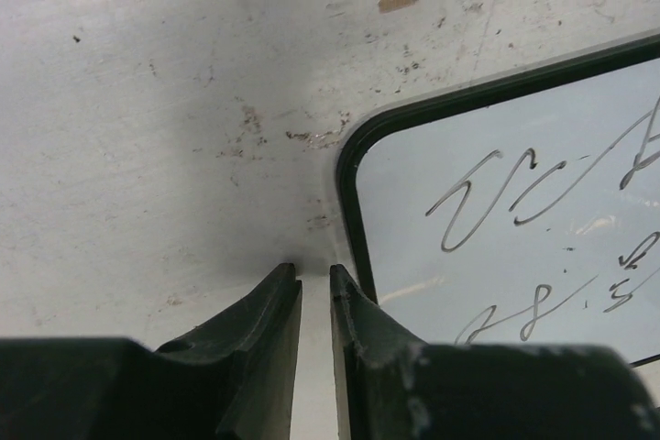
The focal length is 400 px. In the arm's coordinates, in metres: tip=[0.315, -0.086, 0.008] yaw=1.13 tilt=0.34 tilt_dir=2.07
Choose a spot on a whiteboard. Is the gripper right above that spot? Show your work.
Whiteboard: pixel (568, 258)
Spot straight below the gripper: (310, 265)
Offset right in the image ≈ 0.116 m
Offset up in the image ≈ -0.013 m
Image right, in the arm's axes = (cos(yaw), sin(yaw)) = (cos(1.13), sin(1.13)) = (0.427, 0.904)
Image up, in the arm's axes = (-sin(yaw), cos(yaw)) = (-0.904, 0.427)
Move = offset right × image right + offset up × image up = 0.116 × (0.427, 0.904) + (-0.013) × (-0.904, 0.427) = (0.061, 0.099) m
New position = tip + move = (0.315, -0.086) + (0.061, 0.099) = (0.376, 0.013) m
Length of the move = √(0.061² + 0.099²) = 0.116 m
Lined up (within 0.02 m)? 0.116 ≥ 0.02, so no
